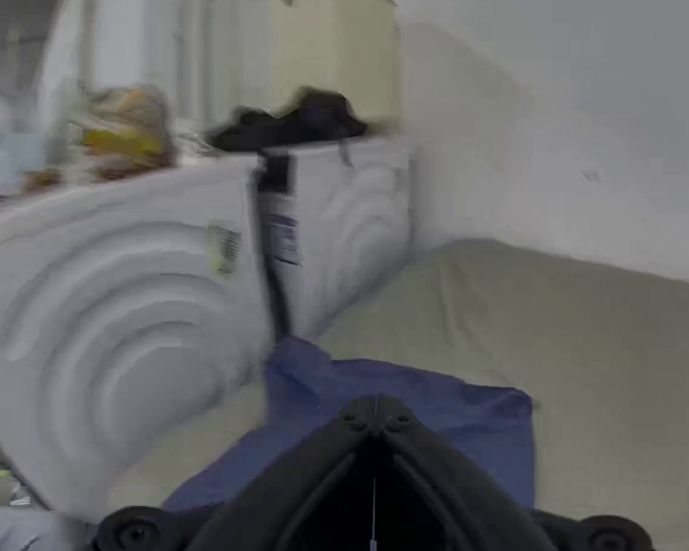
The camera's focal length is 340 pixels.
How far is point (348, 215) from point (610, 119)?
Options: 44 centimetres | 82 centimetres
82 centimetres

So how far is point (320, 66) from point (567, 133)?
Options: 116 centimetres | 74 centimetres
74 centimetres

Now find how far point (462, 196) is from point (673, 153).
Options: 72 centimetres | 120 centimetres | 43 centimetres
72 centimetres

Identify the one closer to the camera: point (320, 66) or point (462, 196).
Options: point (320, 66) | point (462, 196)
point (320, 66)

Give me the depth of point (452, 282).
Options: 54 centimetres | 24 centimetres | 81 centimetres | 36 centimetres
81 centimetres

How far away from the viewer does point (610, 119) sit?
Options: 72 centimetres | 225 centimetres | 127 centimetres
72 centimetres

